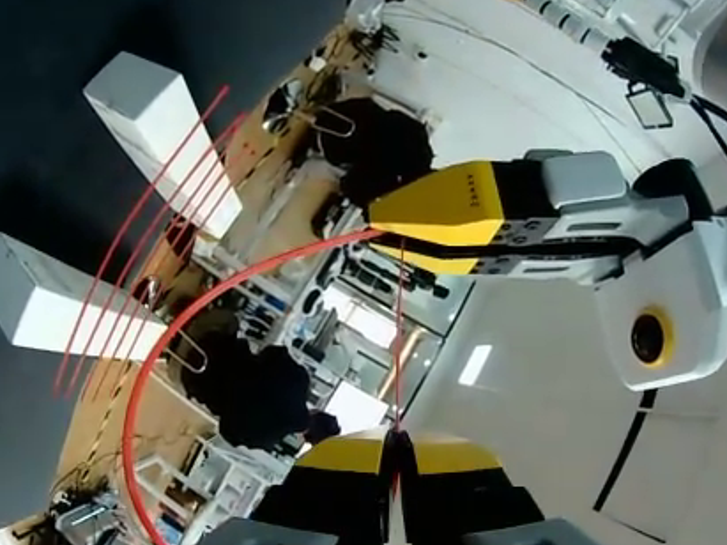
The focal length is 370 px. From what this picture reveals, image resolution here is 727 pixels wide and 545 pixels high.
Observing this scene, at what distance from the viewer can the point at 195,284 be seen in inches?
90.21

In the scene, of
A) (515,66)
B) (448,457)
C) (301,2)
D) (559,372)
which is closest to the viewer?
(448,457)

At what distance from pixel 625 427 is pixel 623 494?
16.60 inches

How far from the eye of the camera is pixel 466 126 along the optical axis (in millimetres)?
3061

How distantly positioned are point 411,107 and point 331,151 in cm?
79.6

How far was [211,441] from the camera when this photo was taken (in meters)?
4.11

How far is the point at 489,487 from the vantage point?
64 millimetres

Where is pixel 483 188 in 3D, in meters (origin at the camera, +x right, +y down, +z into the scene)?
(0.042, -0.030, 0.125)

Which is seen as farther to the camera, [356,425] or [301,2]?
[356,425]

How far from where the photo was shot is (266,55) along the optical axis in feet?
1.70

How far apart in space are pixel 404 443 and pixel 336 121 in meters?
1.91

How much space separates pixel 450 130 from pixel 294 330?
234.7cm

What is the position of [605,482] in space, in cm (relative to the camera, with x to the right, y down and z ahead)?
(125.8, 113.7, 144.2)

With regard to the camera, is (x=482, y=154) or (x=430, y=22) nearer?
(x=430, y=22)

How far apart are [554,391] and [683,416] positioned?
4.599 ft

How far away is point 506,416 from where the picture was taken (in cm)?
307.7

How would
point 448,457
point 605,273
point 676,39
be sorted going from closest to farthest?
point 448,457
point 605,273
point 676,39

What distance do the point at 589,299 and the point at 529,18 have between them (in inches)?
90.25

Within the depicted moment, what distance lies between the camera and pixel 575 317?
286.0 cm

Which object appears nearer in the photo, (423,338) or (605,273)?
(605,273)

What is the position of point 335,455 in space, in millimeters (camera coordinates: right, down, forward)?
(-8, 46, 85)

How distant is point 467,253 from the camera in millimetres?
149

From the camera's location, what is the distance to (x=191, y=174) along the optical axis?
37.0 cm
